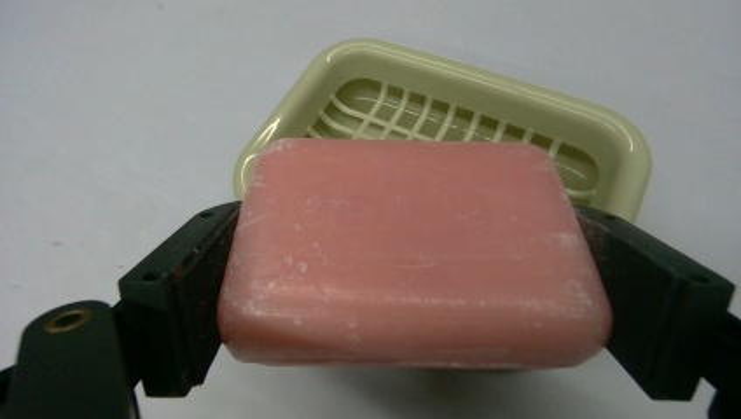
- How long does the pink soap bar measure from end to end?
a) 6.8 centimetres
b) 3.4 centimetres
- a)
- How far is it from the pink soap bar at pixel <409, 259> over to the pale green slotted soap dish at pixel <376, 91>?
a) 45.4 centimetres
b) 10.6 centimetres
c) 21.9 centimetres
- b)
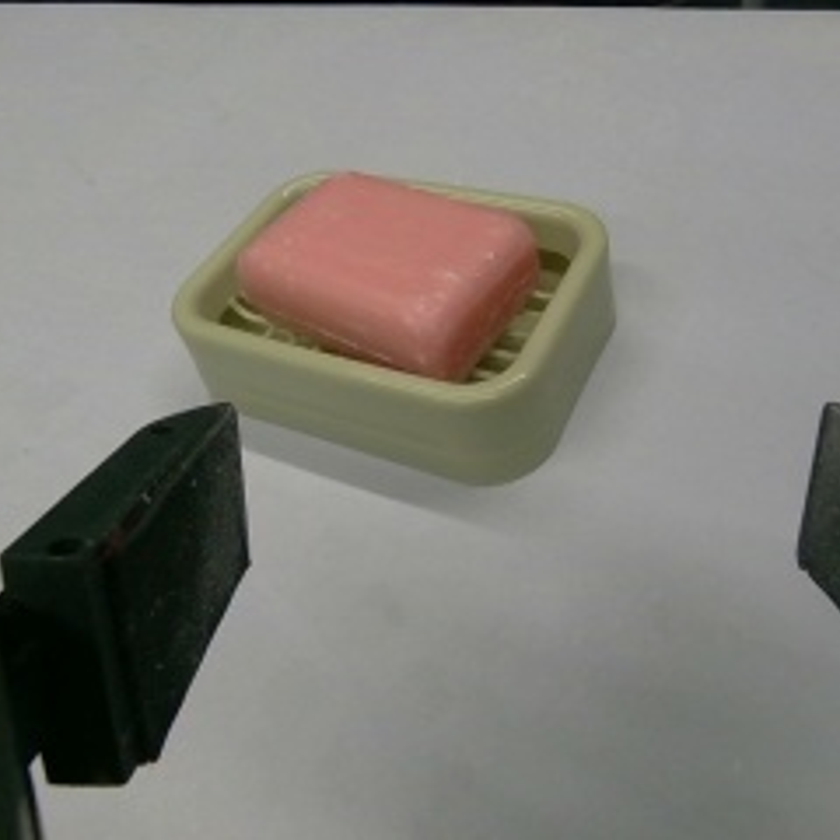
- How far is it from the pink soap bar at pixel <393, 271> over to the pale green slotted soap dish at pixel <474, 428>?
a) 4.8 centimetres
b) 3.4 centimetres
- a)
